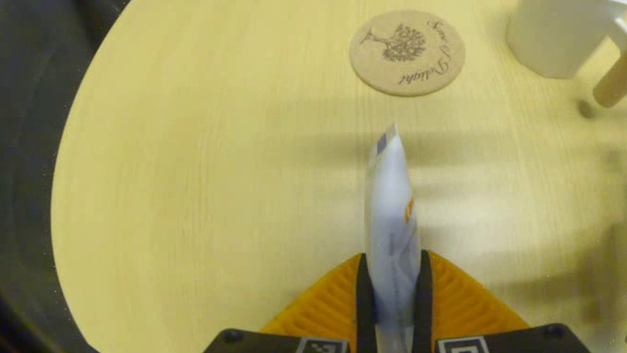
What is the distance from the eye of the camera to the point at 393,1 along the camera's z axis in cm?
23.1

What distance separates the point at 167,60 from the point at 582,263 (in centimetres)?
44.1

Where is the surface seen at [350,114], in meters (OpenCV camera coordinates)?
(0.027, -0.051, 0.212)

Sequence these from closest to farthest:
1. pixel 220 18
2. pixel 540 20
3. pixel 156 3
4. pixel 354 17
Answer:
pixel 540 20 < pixel 354 17 < pixel 220 18 < pixel 156 3

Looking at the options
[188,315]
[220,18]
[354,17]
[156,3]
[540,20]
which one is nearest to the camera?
[540,20]

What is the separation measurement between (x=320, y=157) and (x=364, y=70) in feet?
0.280

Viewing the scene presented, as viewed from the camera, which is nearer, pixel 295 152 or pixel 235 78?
pixel 295 152

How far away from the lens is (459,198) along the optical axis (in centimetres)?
17.6

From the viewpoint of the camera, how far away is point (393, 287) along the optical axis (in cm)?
11.7

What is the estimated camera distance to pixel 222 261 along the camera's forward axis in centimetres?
21.0

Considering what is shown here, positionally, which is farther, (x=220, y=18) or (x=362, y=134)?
(x=220, y=18)

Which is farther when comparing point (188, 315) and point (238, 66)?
point (238, 66)

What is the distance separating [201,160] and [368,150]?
0.448 feet

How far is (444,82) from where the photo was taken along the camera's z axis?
0.195m

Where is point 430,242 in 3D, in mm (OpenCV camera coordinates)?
(72, 51, 175)

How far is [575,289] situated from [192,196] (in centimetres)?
29.9

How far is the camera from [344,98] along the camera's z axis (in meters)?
0.216

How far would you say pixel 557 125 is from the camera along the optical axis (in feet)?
0.539

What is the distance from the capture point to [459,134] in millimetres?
186

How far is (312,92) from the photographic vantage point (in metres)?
0.225

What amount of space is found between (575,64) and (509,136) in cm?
9.3

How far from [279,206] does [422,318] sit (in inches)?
5.35

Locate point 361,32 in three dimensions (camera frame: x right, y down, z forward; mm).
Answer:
(37, -141, 227)
